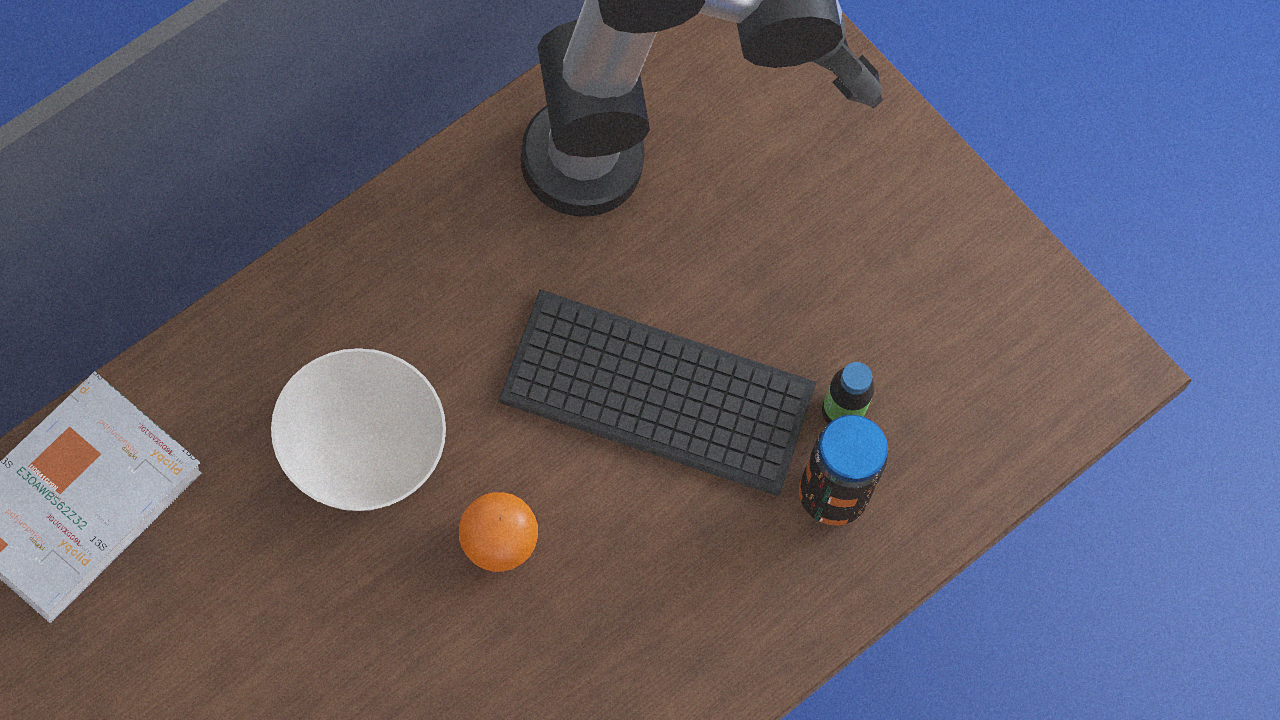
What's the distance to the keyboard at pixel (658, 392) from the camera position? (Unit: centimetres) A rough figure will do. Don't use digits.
two hundred ninety-seven centimetres
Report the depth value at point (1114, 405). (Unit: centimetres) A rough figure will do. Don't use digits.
three hundred three centimetres
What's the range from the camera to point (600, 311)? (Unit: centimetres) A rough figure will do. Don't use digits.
three hundred centimetres
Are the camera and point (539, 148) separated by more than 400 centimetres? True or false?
false
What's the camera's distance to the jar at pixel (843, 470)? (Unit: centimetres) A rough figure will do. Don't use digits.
two hundred eighty-three centimetres
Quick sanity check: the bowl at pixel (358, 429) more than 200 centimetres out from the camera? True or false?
true
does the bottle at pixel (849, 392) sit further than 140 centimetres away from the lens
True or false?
true
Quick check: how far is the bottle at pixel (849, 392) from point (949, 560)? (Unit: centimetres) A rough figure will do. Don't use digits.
twenty centimetres
